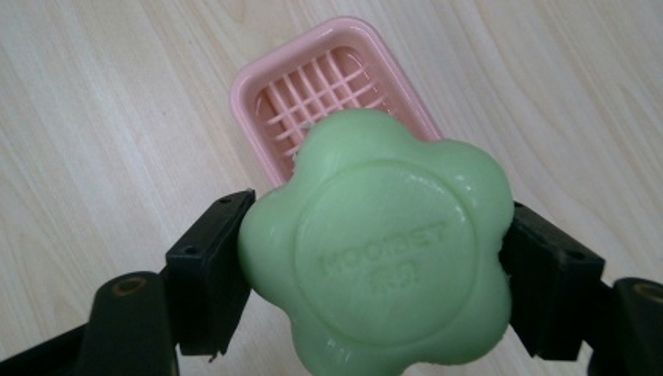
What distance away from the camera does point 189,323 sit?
0.069 m

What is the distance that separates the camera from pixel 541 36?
0.673ft

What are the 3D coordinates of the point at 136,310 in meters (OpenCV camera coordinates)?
(-0.033, 0.021, 0.057)

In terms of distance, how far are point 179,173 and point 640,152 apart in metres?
0.274

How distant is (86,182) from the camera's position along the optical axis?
0.195 metres

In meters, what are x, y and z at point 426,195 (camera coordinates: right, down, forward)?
(0.019, 0.001, 0.067)

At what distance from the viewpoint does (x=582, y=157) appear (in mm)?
202

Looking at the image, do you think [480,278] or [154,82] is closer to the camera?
[480,278]

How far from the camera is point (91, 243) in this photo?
19.3 centimetres

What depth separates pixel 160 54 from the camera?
7.93 inches

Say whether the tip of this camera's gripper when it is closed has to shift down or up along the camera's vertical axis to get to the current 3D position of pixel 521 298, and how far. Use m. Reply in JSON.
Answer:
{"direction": "down", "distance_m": 0.018}

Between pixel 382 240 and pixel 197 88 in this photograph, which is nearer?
pixel 382 240

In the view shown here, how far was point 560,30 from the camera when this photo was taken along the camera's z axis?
206mm

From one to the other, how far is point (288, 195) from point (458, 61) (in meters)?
0.175

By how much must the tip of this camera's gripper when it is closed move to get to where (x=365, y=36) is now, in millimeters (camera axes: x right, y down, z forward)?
(8, -83, 59)

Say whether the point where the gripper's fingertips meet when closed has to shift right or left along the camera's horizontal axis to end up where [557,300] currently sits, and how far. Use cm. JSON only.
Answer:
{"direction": "right", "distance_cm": 3.6}

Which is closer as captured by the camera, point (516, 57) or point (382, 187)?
point (382, 187)

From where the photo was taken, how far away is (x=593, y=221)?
20.0 cm

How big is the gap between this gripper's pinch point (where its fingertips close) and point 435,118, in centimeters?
11.5

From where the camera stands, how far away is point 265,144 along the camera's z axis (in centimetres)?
16.8

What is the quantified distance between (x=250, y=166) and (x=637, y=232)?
23.1cm

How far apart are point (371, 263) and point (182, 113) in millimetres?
173

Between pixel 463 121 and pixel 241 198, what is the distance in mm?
157

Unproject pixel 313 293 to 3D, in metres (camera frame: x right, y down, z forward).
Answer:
(-0.003, 0.021, 0.068)

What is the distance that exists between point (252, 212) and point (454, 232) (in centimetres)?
4.3
